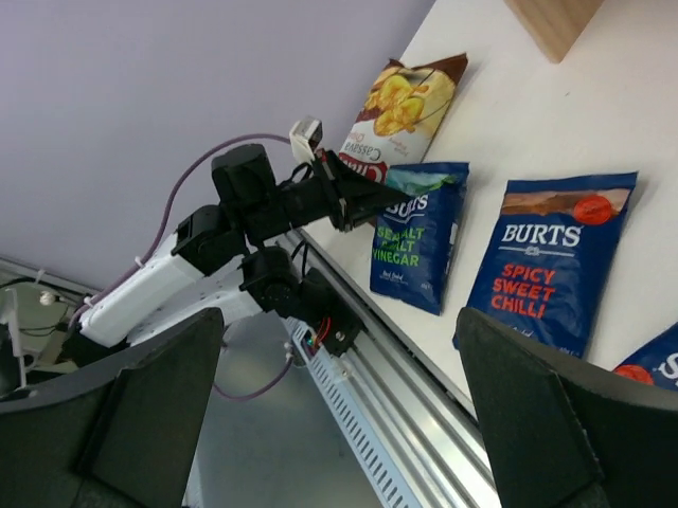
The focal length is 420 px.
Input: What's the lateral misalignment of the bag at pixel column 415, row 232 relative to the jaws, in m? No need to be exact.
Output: Roughly 0.09 meters right.
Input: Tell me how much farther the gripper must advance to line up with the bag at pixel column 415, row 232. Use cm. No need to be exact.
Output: Something like 27 centimeters.
